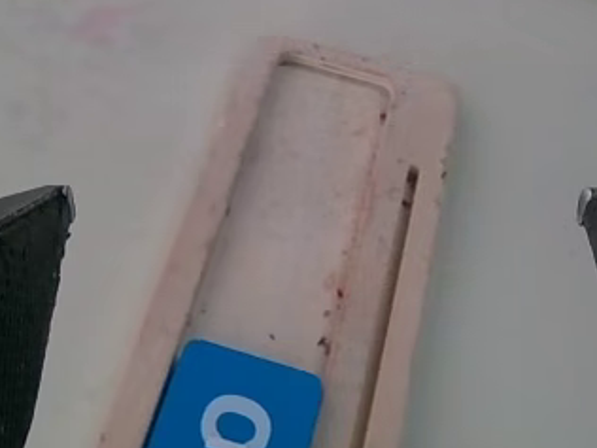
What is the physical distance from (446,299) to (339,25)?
0.289ft

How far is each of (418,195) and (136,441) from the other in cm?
9.1

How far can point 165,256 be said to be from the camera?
0.582 ft

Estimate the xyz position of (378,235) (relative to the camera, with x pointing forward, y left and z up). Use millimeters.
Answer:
(188, -20, -3)

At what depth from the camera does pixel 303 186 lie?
0.192 meters

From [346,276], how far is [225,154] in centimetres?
4.3

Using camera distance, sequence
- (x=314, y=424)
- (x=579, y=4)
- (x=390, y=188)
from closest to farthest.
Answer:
(x=314, y=424), (x=390, y=188), (x=579, y=4)

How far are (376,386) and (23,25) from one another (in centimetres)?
13.6

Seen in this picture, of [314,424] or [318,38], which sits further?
[318,38]

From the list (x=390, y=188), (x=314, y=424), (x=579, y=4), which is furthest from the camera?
(x=579, y=4)

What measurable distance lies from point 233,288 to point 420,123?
7.1 centimetres

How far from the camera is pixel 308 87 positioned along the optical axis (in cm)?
20.7

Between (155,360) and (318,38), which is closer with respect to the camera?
(155,360)

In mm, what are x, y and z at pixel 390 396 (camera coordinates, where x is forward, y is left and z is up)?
(170, -20, -38)

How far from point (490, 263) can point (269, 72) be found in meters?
0.078

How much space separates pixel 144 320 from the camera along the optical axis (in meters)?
0.167

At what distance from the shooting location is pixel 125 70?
0.659 ft

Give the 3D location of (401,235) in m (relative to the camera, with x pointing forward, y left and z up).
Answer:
(0.189, -0.026, -0.003)

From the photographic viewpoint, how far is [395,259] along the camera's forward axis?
0.186 meters

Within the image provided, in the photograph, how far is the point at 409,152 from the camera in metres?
0.200

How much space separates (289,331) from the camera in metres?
0.173

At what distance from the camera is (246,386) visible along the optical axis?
0.158 meters
